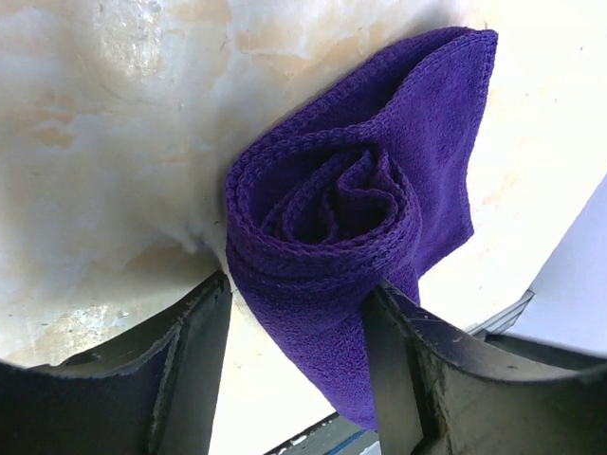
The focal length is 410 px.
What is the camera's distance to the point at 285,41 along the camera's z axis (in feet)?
0.382

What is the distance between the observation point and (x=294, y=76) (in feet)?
0.410

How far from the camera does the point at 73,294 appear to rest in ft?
0.370

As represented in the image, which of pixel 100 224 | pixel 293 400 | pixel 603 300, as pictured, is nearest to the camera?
pixel 100 224

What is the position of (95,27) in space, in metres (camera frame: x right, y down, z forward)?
(-0.043, -0.042, 0.083)

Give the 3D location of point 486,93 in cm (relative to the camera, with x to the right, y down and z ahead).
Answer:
(7.3, -5.3, 16.4)

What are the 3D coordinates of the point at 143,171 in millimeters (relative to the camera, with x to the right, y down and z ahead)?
(-43, -15, 108)

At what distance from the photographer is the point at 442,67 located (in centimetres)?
14.1

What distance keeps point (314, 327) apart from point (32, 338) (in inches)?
3.27

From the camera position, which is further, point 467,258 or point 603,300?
point 603,300

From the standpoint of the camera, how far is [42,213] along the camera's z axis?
96 mm

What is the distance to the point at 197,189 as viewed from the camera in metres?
0.123

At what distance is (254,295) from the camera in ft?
0.414

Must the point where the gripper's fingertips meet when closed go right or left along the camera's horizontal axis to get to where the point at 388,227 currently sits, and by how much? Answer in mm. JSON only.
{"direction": "right", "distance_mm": 28}

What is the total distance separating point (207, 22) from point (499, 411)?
9.9 cm

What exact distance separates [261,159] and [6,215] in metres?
0.066

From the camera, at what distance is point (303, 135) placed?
12.8 centimetres

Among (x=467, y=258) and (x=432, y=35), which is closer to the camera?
(x=432, y=35)

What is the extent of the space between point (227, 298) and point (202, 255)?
1.7 cm

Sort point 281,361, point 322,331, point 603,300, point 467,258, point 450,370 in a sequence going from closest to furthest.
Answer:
point 450,370, point 322,331, point 281,361, point 467,258, point 603,300

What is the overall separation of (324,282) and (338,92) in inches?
2.39

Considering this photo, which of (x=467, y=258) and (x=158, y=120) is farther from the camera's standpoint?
(x=467, y=258)

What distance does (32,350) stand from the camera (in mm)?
114

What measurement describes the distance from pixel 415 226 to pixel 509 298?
530 millimetres

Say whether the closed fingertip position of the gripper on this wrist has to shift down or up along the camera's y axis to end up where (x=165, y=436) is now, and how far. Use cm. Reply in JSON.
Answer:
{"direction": "down", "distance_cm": 1.9}

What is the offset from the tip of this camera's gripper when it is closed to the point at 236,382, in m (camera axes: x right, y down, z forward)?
(-0.029, 0.057, 0.051)

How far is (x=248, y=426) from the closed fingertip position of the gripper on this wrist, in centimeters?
13.3
